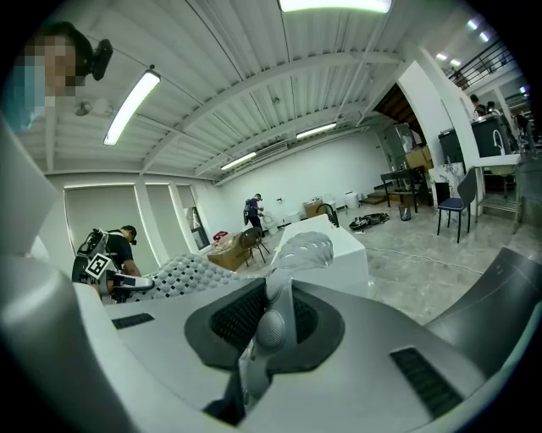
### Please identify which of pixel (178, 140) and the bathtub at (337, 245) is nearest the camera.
the bathtub at (337, 245)

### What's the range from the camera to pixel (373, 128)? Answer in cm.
361.7 cm

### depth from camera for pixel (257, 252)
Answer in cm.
314.4 cm

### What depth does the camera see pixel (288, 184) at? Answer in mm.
4663 mm

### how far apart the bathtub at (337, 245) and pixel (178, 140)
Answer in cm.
314.3 cm

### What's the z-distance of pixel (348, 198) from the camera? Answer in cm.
391.7 cm

